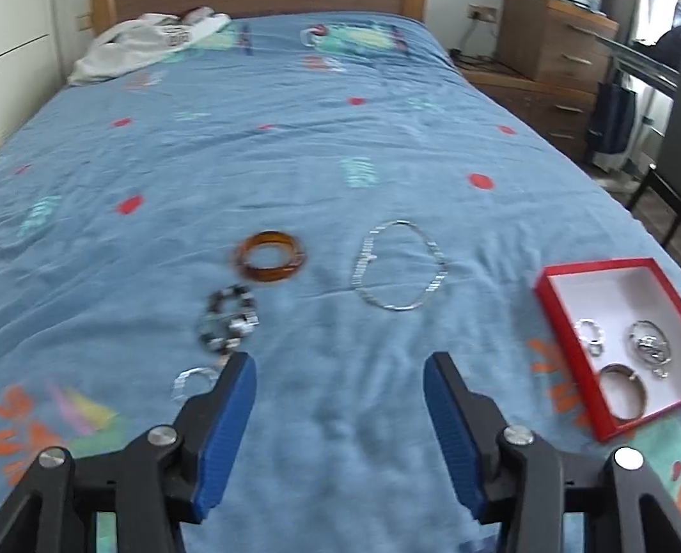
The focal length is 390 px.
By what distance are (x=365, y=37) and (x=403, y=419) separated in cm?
132.8

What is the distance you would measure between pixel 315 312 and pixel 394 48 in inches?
47.18

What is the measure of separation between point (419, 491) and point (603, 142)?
183.5 centimetres

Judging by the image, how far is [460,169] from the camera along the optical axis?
2.088ft

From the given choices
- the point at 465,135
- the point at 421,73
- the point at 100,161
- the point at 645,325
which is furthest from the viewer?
the point at 421,73

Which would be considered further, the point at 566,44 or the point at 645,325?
the point at 566,44

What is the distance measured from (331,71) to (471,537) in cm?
112.1

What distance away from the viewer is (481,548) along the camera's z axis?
236 millimetres

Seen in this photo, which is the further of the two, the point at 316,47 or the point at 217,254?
the point at 316,47

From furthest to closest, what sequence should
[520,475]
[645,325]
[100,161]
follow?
[100,161], [645,325], [520,475]

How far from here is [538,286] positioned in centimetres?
41.8

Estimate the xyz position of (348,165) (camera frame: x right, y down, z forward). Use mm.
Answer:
(12, -178, 612)

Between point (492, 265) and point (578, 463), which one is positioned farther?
point (492, 265)

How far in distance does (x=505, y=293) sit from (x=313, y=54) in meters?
1.095

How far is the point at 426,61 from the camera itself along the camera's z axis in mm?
1218

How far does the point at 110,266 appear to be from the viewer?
0.412 metres

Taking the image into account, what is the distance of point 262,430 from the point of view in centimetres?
30.7

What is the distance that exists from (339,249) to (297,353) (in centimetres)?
15.0

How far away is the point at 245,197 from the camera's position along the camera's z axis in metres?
0.525

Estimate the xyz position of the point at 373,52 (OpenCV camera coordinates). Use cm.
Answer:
(11.4, -77.5, 119.9)

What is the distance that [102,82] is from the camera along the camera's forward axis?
1016 mm

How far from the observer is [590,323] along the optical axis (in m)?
0.392

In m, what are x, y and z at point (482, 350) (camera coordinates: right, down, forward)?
(0.139, 0.073, 0.364)
